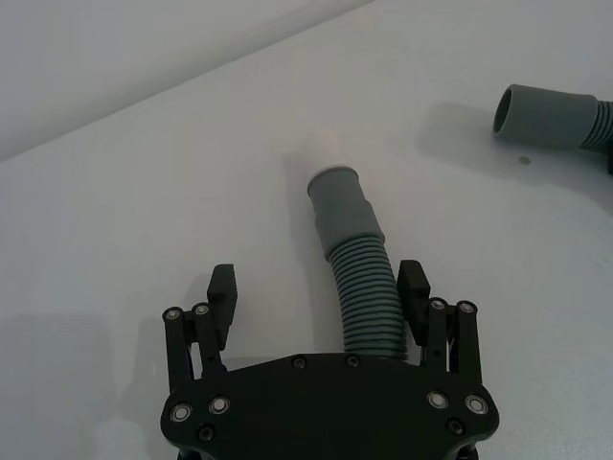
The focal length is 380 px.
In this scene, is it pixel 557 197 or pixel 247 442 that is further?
pixel 557 197

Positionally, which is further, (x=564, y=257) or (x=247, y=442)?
(x=564, y=257)

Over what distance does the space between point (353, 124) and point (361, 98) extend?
0.024m

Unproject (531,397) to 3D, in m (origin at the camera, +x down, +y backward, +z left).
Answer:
(0.062, -0.139, -0.084)

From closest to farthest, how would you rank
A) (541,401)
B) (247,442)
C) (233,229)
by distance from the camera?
(247,442) → (541,401) → (233,229)

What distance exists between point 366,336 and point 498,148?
0.136 metres

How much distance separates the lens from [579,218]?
7.29 inches

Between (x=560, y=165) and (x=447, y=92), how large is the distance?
7.7 cm

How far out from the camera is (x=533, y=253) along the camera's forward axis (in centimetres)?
17.2

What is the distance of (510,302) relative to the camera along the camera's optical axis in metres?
0.158

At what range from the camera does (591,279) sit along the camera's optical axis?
168mm

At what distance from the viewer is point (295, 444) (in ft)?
0.295

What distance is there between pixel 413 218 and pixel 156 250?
0.127 meters

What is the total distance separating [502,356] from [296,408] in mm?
95

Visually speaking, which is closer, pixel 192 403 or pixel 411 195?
pixel 192 403

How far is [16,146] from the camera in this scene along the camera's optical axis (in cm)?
24.5

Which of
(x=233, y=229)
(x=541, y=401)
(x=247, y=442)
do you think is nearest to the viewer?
(x=247, y=442)

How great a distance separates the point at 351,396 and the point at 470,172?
0.144 meters

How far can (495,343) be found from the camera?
149 millimetres

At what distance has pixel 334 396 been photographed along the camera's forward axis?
0.098m

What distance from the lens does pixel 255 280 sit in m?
0.174

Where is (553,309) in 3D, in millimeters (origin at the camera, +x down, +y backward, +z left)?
(33, -159, -105)

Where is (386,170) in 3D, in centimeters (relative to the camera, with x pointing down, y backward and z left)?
(-3.2, -19.6, -4.2)
